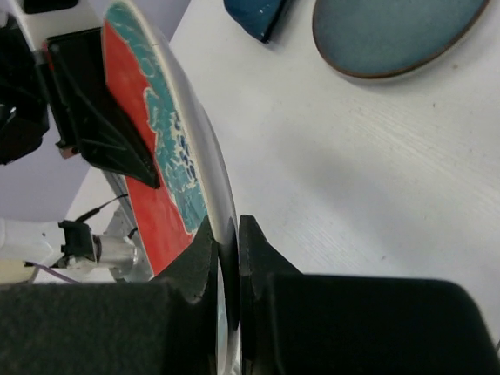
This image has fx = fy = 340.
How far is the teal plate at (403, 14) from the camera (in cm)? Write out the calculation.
True size ≈ 19.9 cm
Opposite edges: (313, 17), (477, 17)
Size in pixels = 477 - 313 = 164 px
Depth = focal length · true size / size in pixels = 340 · 19.9 / 164 = 41.3 cm
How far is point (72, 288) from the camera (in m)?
0.034
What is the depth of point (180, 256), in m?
0.096
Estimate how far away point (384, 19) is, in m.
0.428
